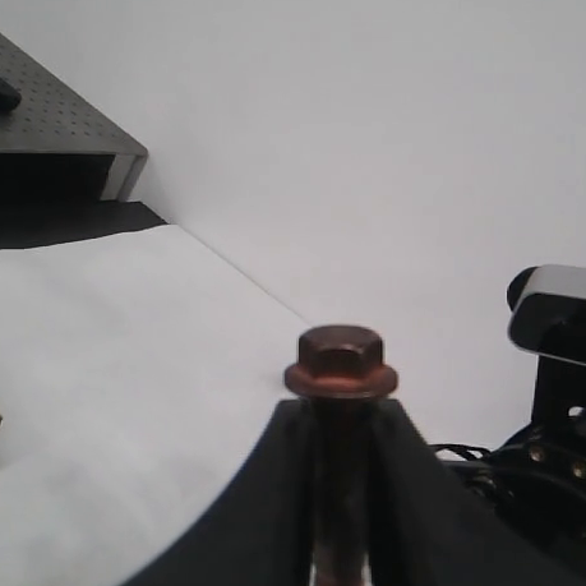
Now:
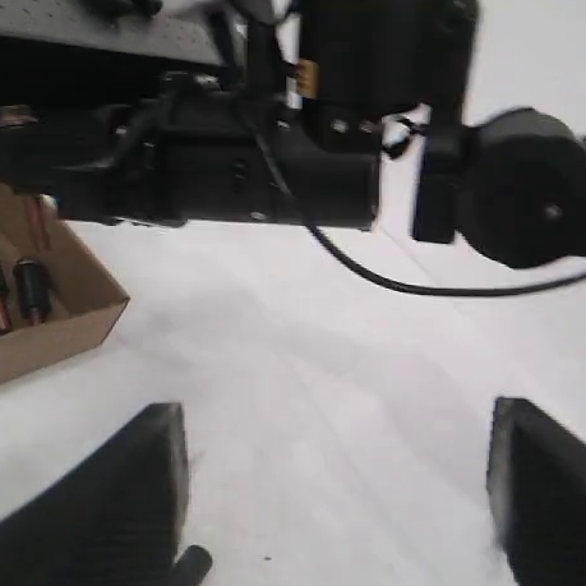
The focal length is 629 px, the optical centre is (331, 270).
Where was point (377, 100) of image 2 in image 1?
moved
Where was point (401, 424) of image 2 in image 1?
hidden
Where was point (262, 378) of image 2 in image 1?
[159, 473]
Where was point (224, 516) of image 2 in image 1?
out of view
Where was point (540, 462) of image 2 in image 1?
on the gripper
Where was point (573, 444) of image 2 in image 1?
on the gripper
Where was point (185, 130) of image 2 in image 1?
moved
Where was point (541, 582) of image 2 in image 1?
on the gripper
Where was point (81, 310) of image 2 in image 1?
out of view
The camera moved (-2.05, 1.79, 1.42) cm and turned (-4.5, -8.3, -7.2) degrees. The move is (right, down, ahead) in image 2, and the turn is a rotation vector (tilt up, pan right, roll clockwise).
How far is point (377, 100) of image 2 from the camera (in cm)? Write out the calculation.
In image 1: it moved, so can't triangulate
Depth by eye ≈ 26.1 cm
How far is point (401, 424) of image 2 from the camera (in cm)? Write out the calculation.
In image 1: hidden, so can't triangulate
Depth by eye ≈ 54.1 cm
